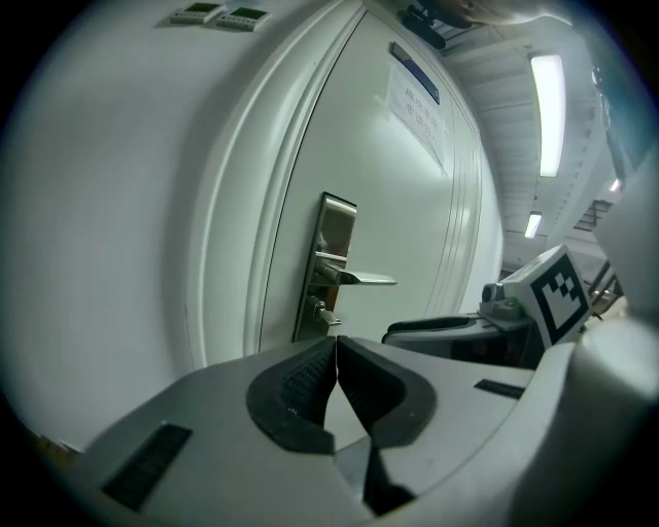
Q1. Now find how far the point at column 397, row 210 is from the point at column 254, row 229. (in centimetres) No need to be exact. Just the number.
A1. 31

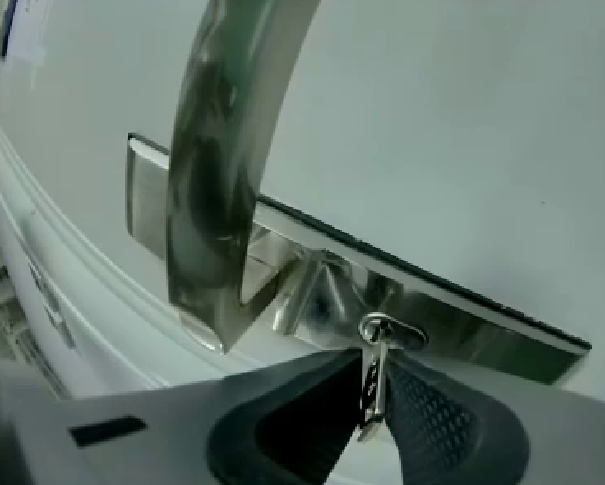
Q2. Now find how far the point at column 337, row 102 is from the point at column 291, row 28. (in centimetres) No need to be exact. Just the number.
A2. 5

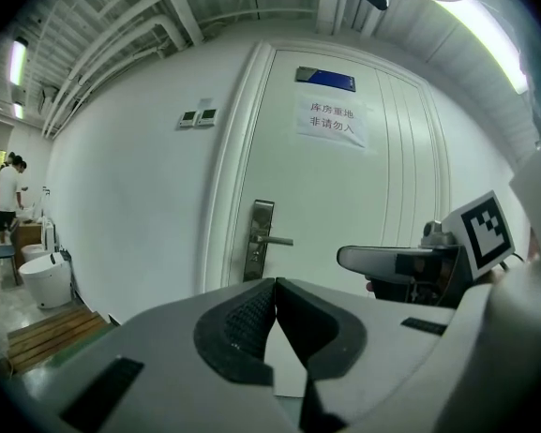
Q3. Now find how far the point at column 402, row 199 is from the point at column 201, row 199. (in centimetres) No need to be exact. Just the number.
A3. 82

